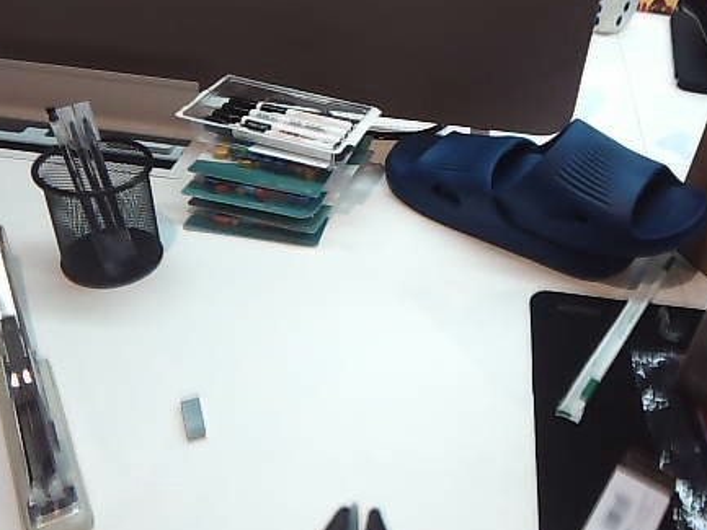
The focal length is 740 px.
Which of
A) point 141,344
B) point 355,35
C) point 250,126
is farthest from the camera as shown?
point 355,35

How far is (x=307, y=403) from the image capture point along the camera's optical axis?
1.830ft

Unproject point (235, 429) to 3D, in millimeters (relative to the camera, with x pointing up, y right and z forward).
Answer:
(-116, -82, 540)

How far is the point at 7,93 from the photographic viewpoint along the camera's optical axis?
88.3 cm

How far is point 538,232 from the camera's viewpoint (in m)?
0.671

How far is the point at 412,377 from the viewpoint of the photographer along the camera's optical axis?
0.578 meters

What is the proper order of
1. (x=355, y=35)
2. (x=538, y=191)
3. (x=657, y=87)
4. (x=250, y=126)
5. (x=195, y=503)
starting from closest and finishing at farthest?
(x=195, y=503) → (x=538, y=191) → (x=250, y=126) → (x=355, y=35) → (x=657, y=87)

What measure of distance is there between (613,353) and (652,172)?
0.173 meters

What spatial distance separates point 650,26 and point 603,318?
29.26 inches

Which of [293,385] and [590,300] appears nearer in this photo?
[293,385]

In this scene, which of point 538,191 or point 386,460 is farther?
point 538,191

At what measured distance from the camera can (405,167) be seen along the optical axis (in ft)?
2.490

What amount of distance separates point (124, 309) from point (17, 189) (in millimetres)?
219

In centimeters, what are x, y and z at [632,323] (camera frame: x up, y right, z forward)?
(-5.0, 23.7, 61.5)

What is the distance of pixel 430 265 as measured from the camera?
68.7 cm

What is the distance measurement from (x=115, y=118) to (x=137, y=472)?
0.489m

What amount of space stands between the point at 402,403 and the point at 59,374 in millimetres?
254

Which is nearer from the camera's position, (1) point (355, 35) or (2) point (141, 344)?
(2) point (141, 344)

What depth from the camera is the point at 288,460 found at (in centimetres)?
51.9

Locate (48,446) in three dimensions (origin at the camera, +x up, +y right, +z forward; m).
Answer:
(-0.114, -0.191, 0.495)

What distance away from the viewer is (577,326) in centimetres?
61.9

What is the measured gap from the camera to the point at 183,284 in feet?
2.161

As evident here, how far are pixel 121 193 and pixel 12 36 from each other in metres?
0.390
